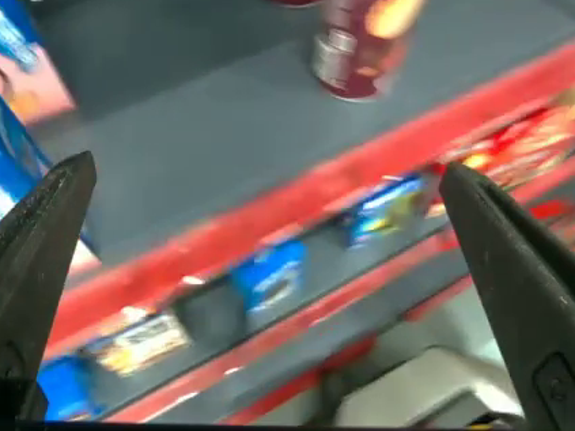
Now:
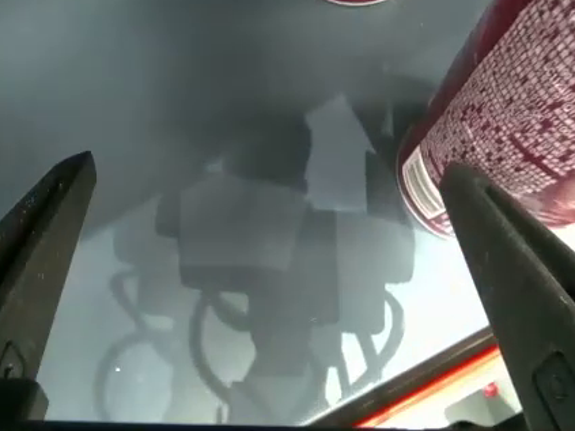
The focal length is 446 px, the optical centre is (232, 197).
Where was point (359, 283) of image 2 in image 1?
[296, 115]
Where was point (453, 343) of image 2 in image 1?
[346, 141]
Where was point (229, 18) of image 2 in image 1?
[229, 7]
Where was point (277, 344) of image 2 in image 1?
[252, 141]
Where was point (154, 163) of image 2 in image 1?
[185, 63]
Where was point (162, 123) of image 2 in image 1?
[190, 47]
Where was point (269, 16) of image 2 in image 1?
[251, 8]
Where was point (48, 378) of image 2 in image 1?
[112, 160]
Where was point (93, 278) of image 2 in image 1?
[145, 112]
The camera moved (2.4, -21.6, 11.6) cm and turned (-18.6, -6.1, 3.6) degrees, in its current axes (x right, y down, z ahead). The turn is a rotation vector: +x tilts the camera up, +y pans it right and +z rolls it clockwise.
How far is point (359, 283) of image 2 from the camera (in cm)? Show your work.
Match in image 1: (296, 115)
Lens distortion: small
Corrected for the turn = (296, 115) rotated by (18.6, 6.1, -3.6) degrees = (346, -61)
Disparity in y = -61 - 283 = -344 px
Pixels from centre = -61 - 197 = -258 px
Depth = (focal length × move down - pixels from centre × move ahead) / disparity = (446 × (-21.6) - (-258) × 11.6) / (-344) = (-9633.6 - (-2992.8)) / (-344) = -6640.8 / (-344) = 19.3 cm
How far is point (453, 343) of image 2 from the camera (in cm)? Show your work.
Match in image 1: (346, 141)
Lens distortion: small
Corrected for the turn = (346, 141) rotated by (18.6, 6.1, -3.6) degrees = (405, -34)
Disparity in y = -34 - 343 = -377 px
Pixels from centre = -34 - 197 = -231 px
Depth = (focal length × move down - pixels from centre × move ahead) / disparity = (446 × (-21.6) - (-231) × 11.6) / (-377) = (-9633.6 - (-2679.6)) / (-377) = -6954 / (-377) = 18.4 cm
